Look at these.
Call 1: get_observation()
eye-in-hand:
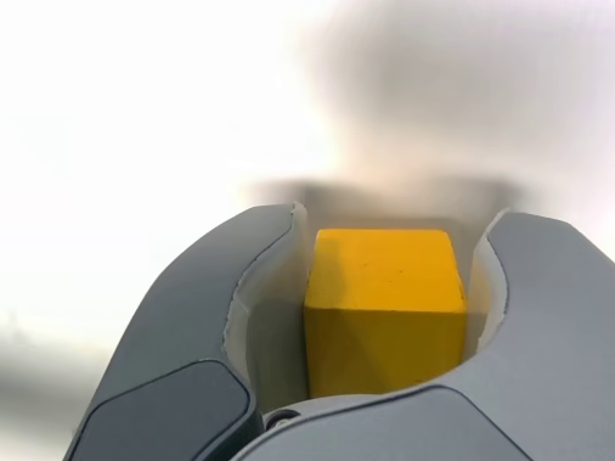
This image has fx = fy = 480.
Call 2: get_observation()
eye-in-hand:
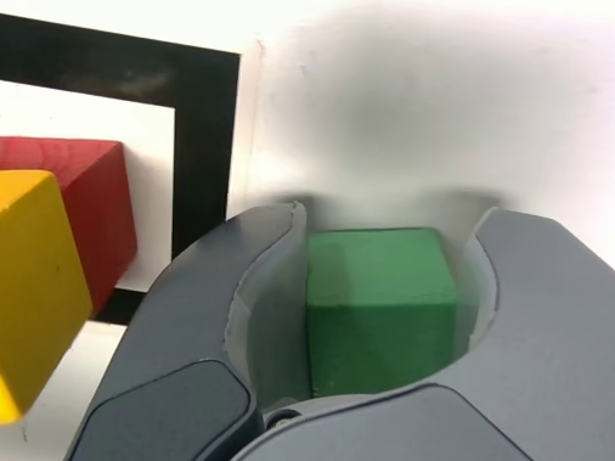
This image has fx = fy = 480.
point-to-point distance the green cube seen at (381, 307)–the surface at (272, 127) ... 6 cm.
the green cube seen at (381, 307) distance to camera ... 12 cm.
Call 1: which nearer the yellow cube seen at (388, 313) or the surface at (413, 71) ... The yellow cube seen at (388, 313).
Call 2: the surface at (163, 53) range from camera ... 13 cm.
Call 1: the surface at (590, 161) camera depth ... 15 cm.
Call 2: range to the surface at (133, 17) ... 13 cm.
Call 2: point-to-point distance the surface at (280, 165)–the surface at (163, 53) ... 5 cm.
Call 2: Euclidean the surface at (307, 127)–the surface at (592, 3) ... 8 cm.
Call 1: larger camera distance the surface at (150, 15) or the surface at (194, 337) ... The surface at (150, 15).
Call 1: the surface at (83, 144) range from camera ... 17 cm.
